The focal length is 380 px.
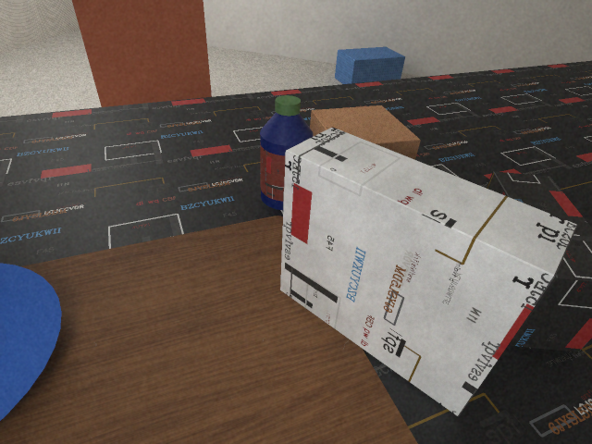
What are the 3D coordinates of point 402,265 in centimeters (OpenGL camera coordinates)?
(7.6, -3.1, -27.5)

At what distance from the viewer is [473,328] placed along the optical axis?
25.9 cm

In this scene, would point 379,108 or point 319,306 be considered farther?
point 379,108

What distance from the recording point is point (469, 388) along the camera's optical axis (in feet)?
0.940

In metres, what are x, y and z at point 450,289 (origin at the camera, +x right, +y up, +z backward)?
(0.103, -0.045, -0.257)

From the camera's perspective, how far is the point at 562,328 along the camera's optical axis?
344 mm

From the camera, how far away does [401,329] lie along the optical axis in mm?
306

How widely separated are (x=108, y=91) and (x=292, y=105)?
69.87 inches

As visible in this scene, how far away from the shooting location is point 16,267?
15.36 inches

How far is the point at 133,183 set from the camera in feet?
1.788

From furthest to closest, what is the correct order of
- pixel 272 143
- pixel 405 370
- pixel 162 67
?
pixel 162 67
pixel 272 143
pixel 405 370

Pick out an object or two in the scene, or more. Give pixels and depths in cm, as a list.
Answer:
- bottle (276, 145): 45.7 cm
- box (413, 260): 26.6 cm

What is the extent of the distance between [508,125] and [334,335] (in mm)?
638

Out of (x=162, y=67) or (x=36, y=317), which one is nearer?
(x=36, y=317)

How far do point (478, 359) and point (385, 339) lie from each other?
7.8cm

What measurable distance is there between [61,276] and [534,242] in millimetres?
428

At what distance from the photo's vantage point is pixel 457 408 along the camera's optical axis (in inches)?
12.03

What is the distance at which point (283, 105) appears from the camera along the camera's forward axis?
0.443m
